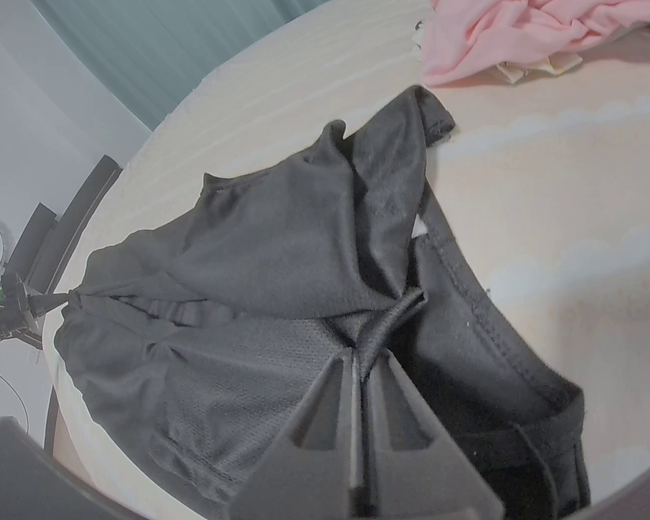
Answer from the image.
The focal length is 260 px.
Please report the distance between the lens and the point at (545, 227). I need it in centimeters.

8.1cm.

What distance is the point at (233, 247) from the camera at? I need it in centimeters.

14.8cm.

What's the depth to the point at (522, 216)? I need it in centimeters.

8.9cm.

